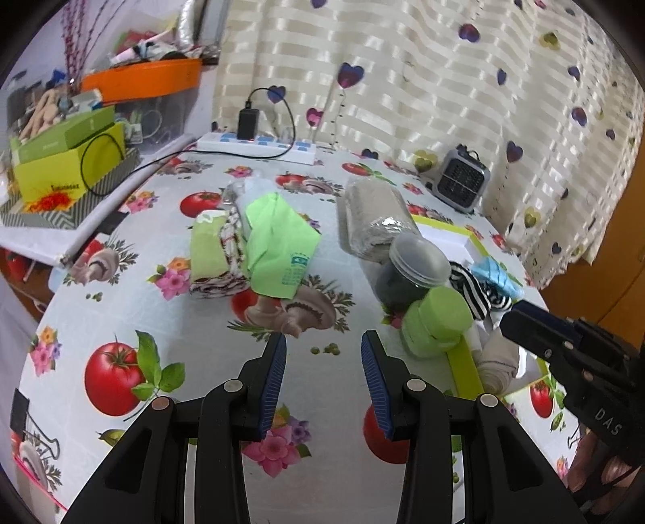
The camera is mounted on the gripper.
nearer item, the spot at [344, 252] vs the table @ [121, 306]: The table @ [121, 306].
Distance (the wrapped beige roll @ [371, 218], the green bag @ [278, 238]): 10.6 cm.
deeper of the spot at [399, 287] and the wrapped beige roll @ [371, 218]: The wrapped beige roll @ [371, 218].
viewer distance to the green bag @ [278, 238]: 26.2 cm.
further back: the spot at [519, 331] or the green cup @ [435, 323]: The green cup @ [435, 323].
